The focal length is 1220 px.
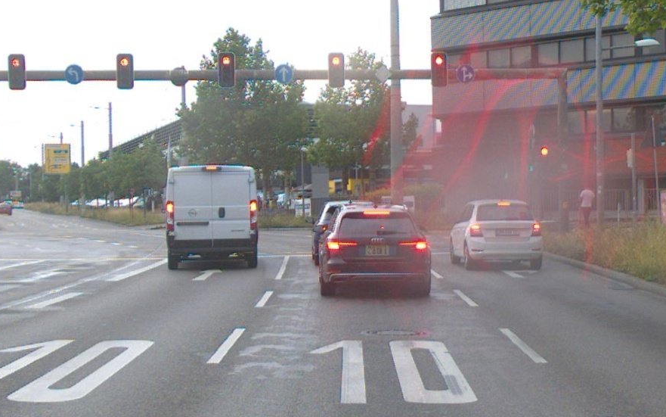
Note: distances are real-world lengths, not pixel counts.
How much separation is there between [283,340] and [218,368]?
7.59 feet

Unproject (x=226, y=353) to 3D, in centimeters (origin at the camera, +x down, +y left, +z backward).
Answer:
(137, 105, -1222)

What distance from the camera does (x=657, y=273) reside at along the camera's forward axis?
2119cm

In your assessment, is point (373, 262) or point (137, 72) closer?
point (373, 262)

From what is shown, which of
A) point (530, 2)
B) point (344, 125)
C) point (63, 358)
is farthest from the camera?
point (530, 2)

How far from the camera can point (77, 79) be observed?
38653mm

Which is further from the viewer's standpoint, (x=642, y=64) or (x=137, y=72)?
(x=642, y=64)

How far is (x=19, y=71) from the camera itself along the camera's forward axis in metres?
38.4

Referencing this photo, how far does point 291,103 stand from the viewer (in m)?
70.5

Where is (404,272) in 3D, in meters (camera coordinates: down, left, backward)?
(0.94, -1.12, -18.94)

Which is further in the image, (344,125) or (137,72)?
(344,125)

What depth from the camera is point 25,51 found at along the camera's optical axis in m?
38.6

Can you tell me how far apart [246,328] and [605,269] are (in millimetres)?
11708

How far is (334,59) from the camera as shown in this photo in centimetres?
3860

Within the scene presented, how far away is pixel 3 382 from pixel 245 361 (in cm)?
231

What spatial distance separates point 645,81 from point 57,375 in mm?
59695

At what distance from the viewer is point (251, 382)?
10.4 metres

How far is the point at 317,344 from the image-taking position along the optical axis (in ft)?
42.3

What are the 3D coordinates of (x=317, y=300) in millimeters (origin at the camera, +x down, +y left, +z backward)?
(1350, 231, -18852)

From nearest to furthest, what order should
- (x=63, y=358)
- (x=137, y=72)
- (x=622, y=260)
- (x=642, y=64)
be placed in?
(x=63, y=358)
(x=622, y=260)
(x=137, y=72)
(x=642, y=64)

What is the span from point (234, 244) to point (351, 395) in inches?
707

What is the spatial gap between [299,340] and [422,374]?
9.08ft

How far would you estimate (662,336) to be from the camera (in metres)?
13.4
